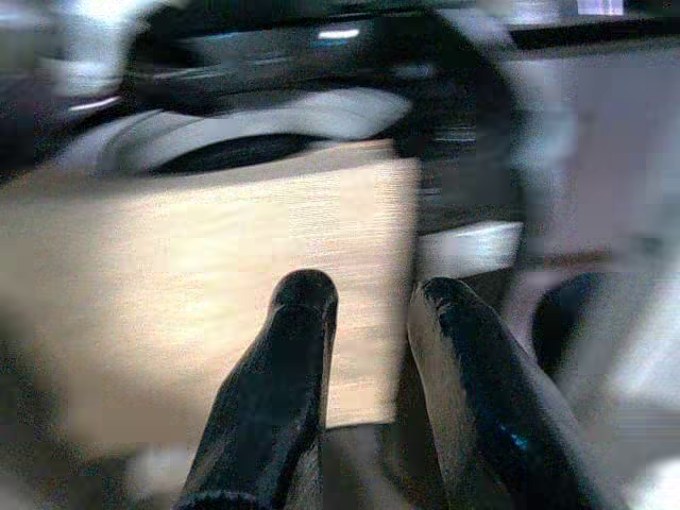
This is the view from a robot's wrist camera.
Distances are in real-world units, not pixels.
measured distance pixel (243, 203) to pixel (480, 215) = 18.9 cm.
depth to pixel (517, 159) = 33.0 cm.
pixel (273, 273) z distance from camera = 35.9 cm.
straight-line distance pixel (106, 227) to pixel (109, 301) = 6.8 cm.
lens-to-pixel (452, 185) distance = 33.4 cm.
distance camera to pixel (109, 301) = 36.2 cm.
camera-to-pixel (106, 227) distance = 33.4 cm.
